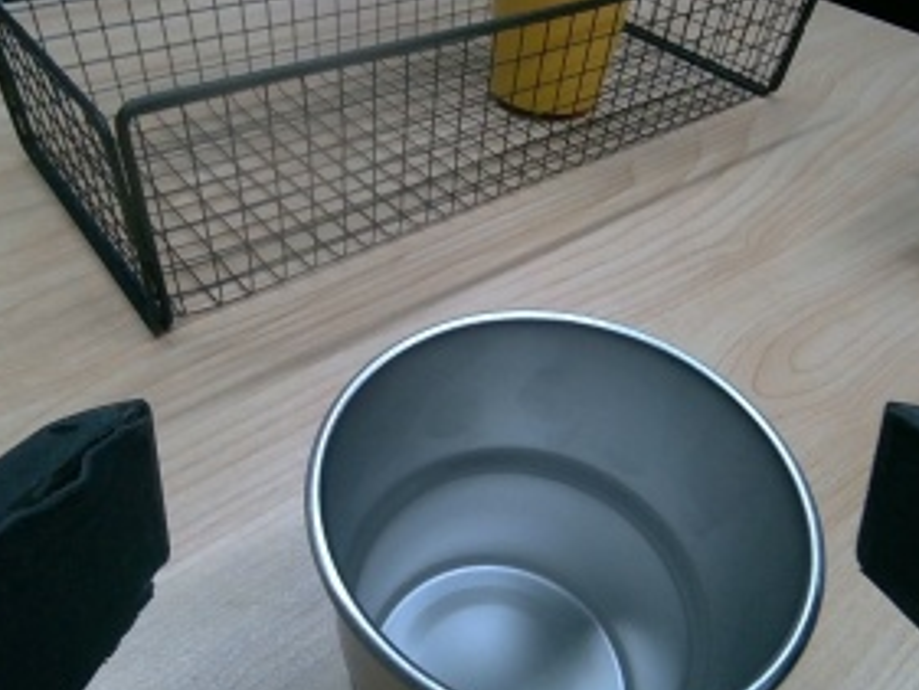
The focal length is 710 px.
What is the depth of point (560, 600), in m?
0.179
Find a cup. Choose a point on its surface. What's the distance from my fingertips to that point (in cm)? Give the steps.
Where the fingertips would meet: pixel (499, 430), depth ≈ 11.4 cm
Cup: pixel (564, 537), depth ≈ 17.2 cm
Ahead = object depth - fingertip depth = 17.2 - 11.4 = 5.8 cm
Right of the fingertips ≈ 2.1 cm
Down from the fingertips ≈ 3.0 cm
Straight-line distance = √(ahead² + right² + down²) = √(5.8² + 2.1² + 3.0²) = 6.9 cm
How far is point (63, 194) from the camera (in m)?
0.285
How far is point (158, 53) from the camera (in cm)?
39.2
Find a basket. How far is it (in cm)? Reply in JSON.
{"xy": [237, 171], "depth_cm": 31.3}
